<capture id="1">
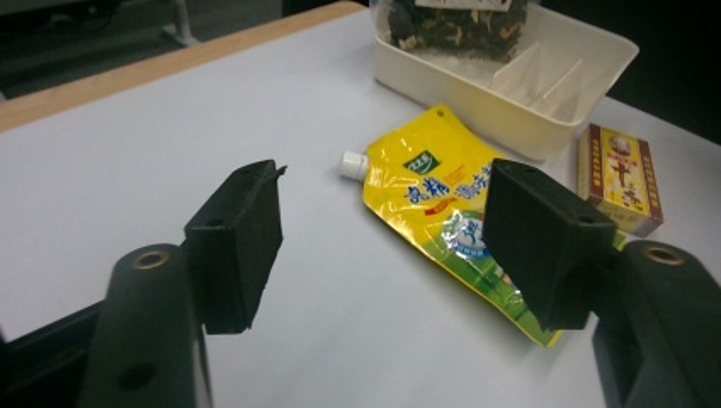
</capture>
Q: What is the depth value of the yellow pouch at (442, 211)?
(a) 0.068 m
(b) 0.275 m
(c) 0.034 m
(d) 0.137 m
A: (b) 0.275 m
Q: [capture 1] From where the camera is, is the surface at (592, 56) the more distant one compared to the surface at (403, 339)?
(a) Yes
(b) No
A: (a) Yes
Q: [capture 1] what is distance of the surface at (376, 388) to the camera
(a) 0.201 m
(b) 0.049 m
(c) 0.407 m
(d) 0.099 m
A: (a) 0.201 m
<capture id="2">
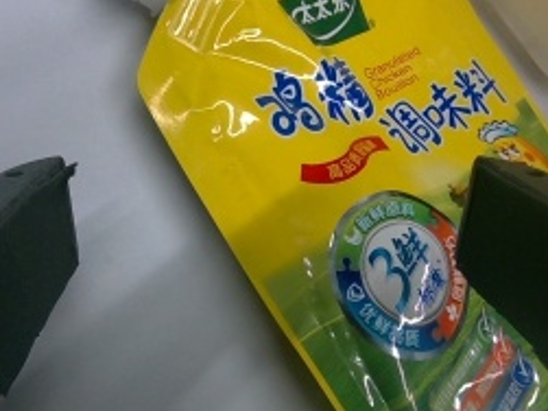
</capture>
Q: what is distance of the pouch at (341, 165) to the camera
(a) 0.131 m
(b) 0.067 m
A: (a) 0.131 m
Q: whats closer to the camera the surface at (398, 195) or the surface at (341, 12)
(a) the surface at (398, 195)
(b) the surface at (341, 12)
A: (a) the surface at (398, 195)
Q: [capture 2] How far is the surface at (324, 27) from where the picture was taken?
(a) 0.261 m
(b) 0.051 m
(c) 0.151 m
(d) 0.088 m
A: (c) 0.151 m
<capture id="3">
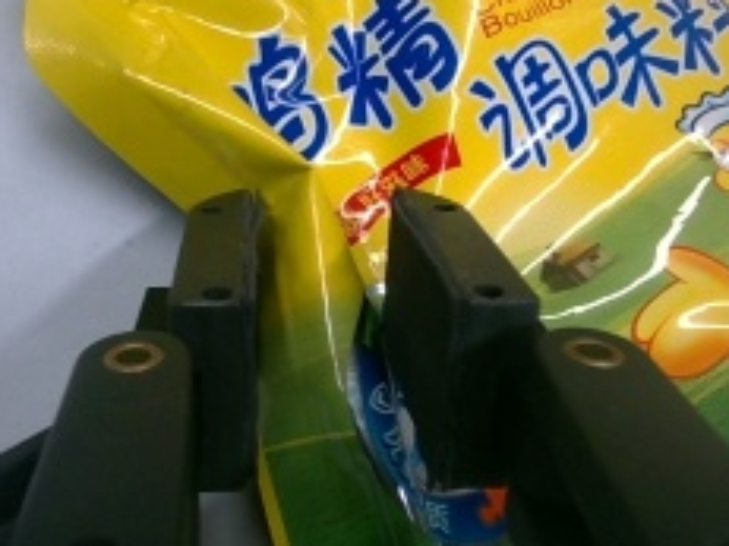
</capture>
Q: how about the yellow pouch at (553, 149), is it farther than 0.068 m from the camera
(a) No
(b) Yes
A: (b) Yes
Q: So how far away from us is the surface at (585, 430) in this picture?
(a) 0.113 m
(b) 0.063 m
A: (b) 0.063 m
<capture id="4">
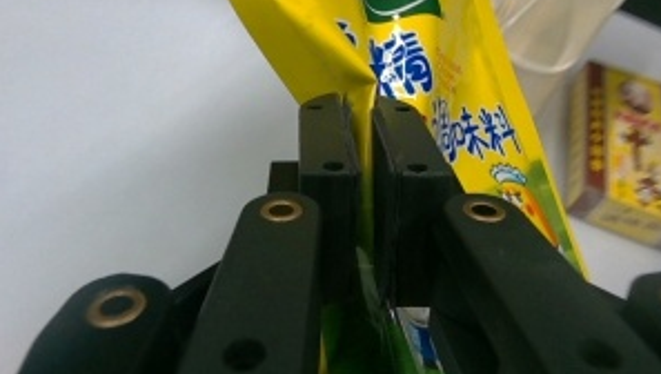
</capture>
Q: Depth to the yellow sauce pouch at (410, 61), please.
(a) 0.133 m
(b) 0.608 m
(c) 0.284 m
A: (a) 0.133 m
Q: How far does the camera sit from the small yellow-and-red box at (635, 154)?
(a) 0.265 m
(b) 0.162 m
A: (a) 0.265 m
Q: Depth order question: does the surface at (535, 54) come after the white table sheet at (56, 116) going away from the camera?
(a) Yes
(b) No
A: (a) Yes
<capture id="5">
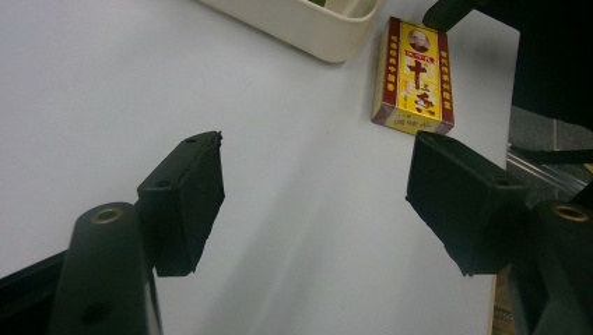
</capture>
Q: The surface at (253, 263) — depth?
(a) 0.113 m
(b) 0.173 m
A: (b) 0.173 m
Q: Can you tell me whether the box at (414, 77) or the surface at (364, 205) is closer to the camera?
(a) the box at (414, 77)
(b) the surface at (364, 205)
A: (b) the surface at (364, 205)
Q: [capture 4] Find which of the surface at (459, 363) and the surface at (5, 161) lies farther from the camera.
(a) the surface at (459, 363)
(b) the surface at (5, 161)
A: (b) the surface at (5, 161)
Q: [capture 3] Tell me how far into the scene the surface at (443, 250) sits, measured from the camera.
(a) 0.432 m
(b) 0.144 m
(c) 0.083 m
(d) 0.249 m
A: (c) 0.083 m
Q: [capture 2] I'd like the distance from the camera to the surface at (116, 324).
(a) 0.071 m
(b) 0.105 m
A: (b) 0.105 m
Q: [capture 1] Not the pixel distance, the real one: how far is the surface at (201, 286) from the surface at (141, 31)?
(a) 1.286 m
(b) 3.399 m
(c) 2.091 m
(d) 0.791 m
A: (c) 2.091 m
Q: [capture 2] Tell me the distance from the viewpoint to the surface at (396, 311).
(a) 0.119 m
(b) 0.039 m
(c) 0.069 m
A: (a) 0.119 m
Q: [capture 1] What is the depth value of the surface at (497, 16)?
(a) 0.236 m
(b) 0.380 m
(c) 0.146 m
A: (b) 0.380 m
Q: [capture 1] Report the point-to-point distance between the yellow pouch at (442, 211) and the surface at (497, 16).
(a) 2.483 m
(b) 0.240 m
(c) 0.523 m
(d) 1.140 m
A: (b) 0.240 m
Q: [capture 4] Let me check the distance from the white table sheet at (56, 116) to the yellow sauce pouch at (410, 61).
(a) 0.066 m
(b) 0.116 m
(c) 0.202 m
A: (c) 0.202 m
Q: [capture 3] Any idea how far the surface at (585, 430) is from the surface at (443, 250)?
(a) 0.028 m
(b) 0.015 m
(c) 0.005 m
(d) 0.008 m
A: (a) 0.028 m
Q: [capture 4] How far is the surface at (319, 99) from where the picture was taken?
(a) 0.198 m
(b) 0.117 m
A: (b) 0.117 m
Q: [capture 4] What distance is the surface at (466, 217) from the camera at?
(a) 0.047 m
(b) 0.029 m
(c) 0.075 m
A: (c) 0.075 m
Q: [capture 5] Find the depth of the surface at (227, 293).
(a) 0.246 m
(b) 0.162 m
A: (b) 0.162 m
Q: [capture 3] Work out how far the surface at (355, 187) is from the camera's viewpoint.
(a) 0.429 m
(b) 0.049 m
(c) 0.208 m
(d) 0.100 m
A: (d) 0.100 m
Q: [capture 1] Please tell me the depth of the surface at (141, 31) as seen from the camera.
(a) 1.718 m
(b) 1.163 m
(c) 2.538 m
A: (a) 1.718 m
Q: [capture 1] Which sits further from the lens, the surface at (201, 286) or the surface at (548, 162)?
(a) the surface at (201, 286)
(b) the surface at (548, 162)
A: (b) the surface at (548, 162)
